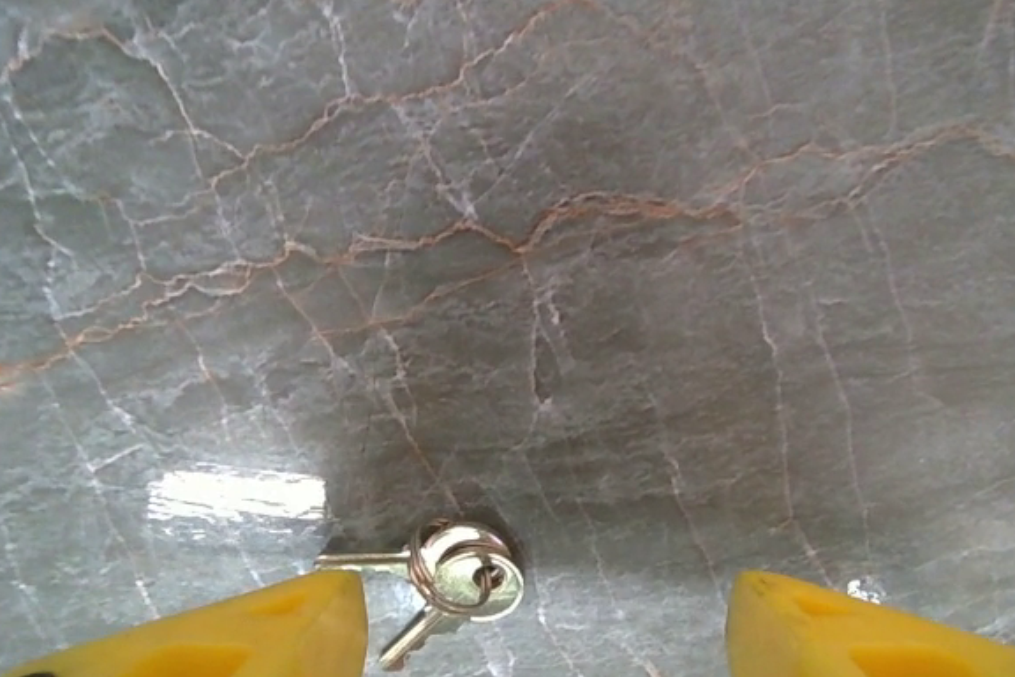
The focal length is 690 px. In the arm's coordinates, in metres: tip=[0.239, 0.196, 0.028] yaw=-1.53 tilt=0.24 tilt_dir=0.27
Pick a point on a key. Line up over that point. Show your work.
Key: pixel (469, 573)
Where the gripper would land: (552, 546)
Error right in the image ≈ -0.013 m
Error up in the image ≈ -0.004 m
Image right, in the arm's axes = (cos(yaw), sin(yaw)) = (cos(-1.53), sin(-1.53)) = (0.041, -0.999)
Image up, in the arm's axes = (-sin(yaw), cos(yaw)) = (0.999, 0.041)
Move = error right · image right + error up · image up = -0.013 · (0.041, -0.999) + (-0.004) · (0.999, 0.041) = (-0.005, 0.013) m
Goal = tip + move = (0.239, 0.196) + (-0.005, 0.013) = (0.234, 0.209) m
Distance to move = √((-0.005)² + 0.013²) = 0.014 m
Already lined up (within 0.02 m)? 0.014 < 0.02, so yes
